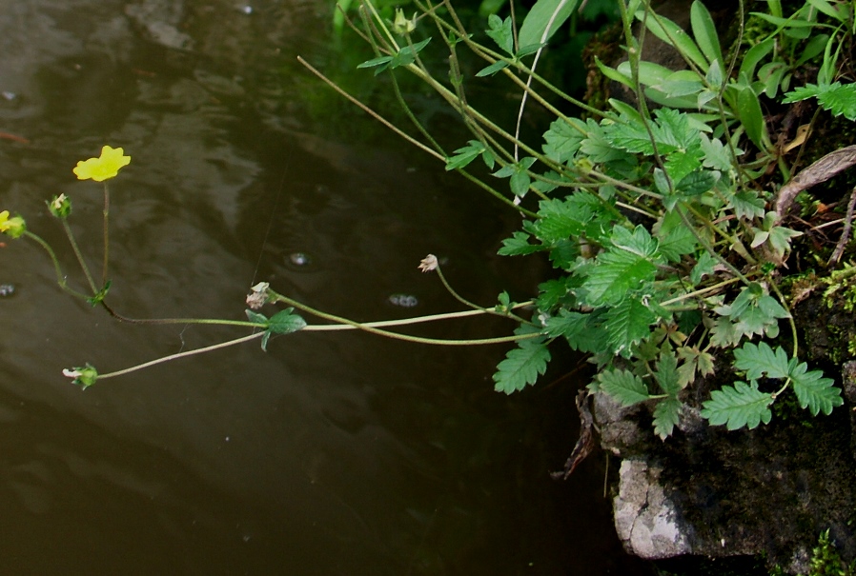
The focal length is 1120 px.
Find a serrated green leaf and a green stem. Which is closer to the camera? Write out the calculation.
Serrated green leaf: at (616, 276), depth ~ 43.4 cm
Green stem: at (388, 333), depth ~ 50.8 cm
Comparison: 43.4 < 50.8
Closer to the camera: serrated green leaf
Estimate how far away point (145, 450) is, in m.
0.59
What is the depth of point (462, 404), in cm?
65.0
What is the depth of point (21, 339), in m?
0.64
